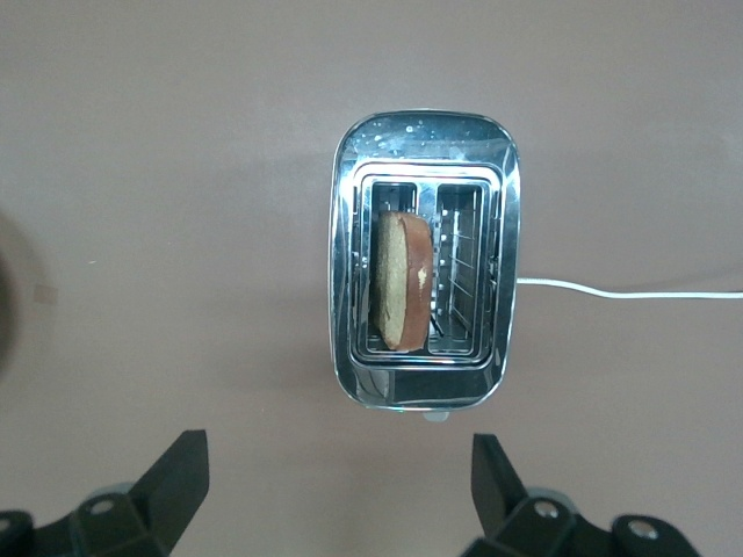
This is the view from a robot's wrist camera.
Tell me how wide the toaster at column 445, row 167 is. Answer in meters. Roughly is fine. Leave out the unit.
0.15

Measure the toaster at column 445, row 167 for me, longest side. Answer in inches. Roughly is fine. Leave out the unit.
10

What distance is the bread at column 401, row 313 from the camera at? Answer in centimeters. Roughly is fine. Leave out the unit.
33

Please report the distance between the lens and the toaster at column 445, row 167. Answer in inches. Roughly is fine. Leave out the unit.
14

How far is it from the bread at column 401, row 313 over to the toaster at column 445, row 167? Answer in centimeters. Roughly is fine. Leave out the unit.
12

